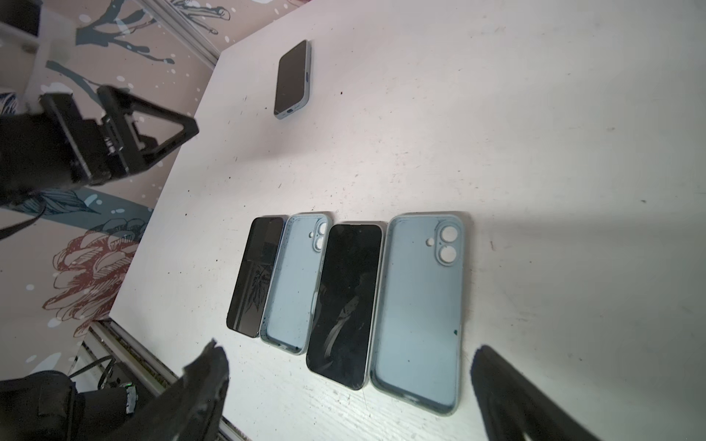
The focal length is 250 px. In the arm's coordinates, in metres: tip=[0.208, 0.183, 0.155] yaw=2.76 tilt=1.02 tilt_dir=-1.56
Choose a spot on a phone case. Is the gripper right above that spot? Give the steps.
Phone case: at (415, 359)
Where the gripper would land: (440, 348)
Gap right in the image ≈ -0.022 m
Gap up in the image ≈ -0.008 m
Image right, in the arm's axes = (cos(yaw), sin(yaw)) = (cos(2.76), sin(2.76)) = (-0.928, 0.372)
Image up, in the arm's axes = (-sin(yaw), cos(yaw)) = (-0.372, -0.928)
Move = gap right × image right + gap up × image up = -0.022 × (-0.928, 0.372) + (-0.008) × (-0.372, -0.928) = (0.023, -0.001) m
Goal = tip + move = (0.208, 0.183) + (0.023, -0.001) = (0.231, 0.182) m
Distance to move = √(0.023² + (-0.001)²) = 0.023 m
Lined up (within 0.02 m)? 0.023 ≥ 0.02, so no
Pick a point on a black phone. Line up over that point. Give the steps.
Black phone: at (339, 339)
Where the gripper would land: (440, 348)
Gap right in the image ≈ -0.096 m
Gap up in the image ≈ 0.008 m
Image right, in the arm's axes = (cos(yaw), sin(yaw)) = (cos(2.76), sin(2.76)) = (-0.928, 0.372)
Image up, in the arm's axes = (-sin(yaw), cos(yaw)) = (-0.372, -0.928)
Move = gap right × image right + gap up × image up = -0.096 × (-0.928, 0.372) + 0.008 × (-0.372, -0.928) = (0.086, -0.043) m
Goal = tip + move = (0.208, 0.183) + (0.086, -0.043) = (0.294, 0.140) m
Distance to move = √(0.086² + (-0.043)²) = 0.096 m
Lined up to begin with (within 0.02 m)? 0.096 ≥ 0.02, so no
